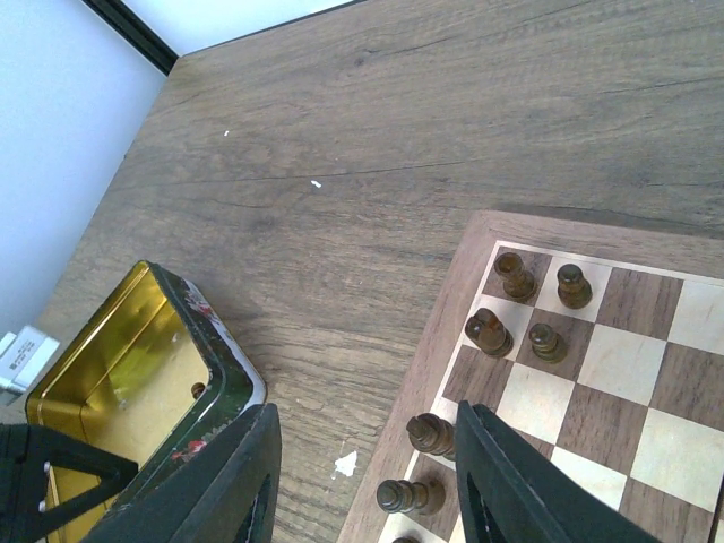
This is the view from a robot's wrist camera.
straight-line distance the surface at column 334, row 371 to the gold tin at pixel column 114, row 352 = 24.2 cm
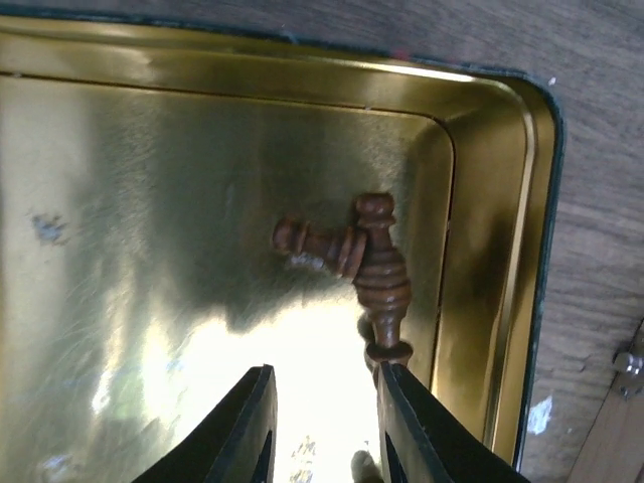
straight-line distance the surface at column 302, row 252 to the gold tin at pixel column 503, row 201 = 5.7 cm
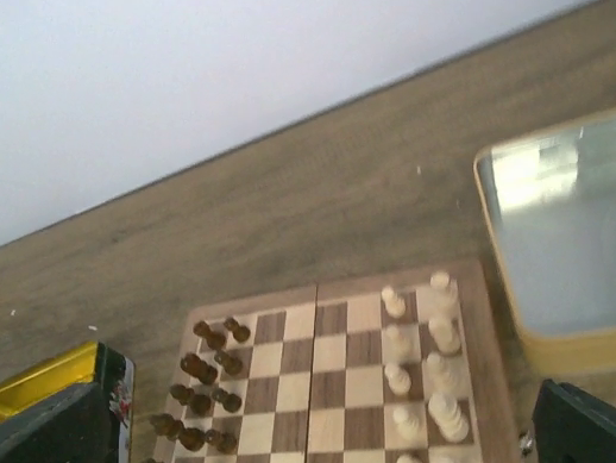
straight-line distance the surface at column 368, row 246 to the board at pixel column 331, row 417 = 17.7 cm
